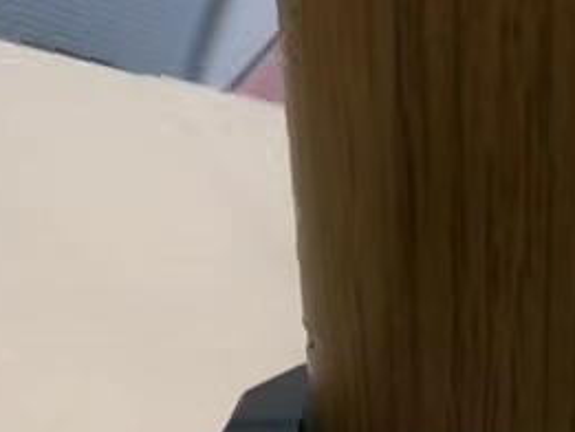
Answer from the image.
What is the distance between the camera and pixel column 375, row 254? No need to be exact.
0.06 meters
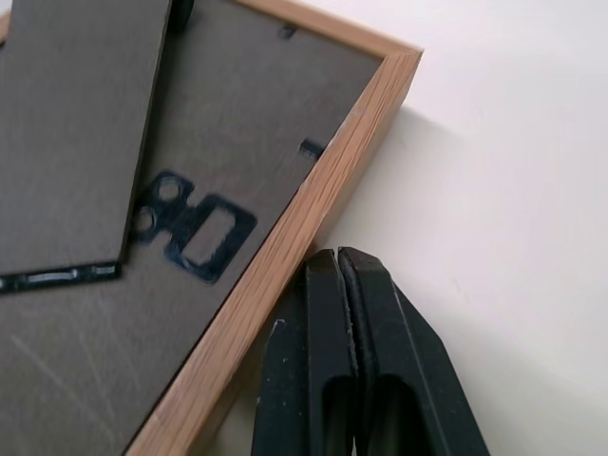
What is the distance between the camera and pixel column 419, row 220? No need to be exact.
0.12 meters
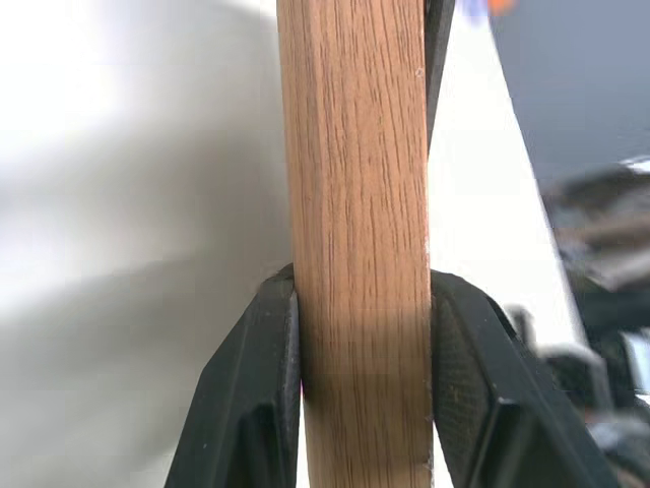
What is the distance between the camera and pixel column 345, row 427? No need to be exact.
0.08 meters
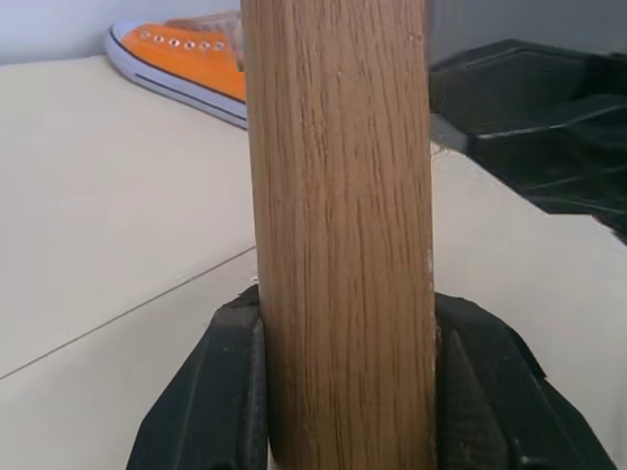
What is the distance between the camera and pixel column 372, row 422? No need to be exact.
0.08 meters
